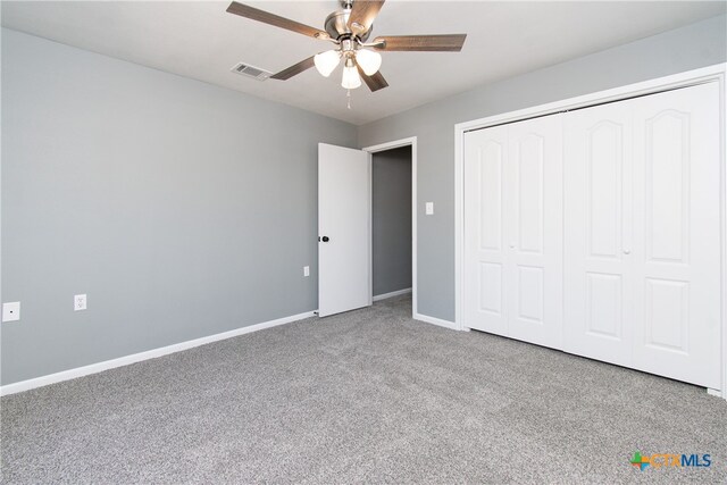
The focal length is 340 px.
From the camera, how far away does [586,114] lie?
104 inches

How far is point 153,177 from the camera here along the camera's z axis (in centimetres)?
284

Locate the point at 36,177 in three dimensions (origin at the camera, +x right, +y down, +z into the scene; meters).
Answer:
(-2.20, -0.44, 2.33)

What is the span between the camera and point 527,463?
5.13 ft

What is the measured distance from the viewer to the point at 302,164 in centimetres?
391

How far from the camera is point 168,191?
293cm

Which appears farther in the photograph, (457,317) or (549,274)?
(457,317)

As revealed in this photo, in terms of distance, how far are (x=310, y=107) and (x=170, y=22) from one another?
1763 mm

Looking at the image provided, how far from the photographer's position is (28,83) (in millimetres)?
2291

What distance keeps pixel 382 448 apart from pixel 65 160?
2.81 m

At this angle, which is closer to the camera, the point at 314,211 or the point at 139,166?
the point at 139,166

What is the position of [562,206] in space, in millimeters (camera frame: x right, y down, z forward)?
(1621, -296, 2805)

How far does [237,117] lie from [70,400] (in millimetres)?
2579

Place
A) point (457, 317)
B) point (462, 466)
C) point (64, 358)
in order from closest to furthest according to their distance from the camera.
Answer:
point (462, 466)
point (64, 358)
point (457, 317)

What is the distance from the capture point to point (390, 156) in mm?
5035

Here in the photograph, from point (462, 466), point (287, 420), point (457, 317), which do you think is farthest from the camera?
point (457, 317)

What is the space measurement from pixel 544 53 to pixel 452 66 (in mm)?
669

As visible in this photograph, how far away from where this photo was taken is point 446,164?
351 cm

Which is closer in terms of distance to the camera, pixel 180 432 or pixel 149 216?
pixel 180 432

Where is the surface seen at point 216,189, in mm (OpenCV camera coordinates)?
(-1371, -498, 3215)

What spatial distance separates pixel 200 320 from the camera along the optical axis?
314 centimetres

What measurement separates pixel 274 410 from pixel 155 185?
206cm

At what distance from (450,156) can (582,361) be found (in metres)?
2.13
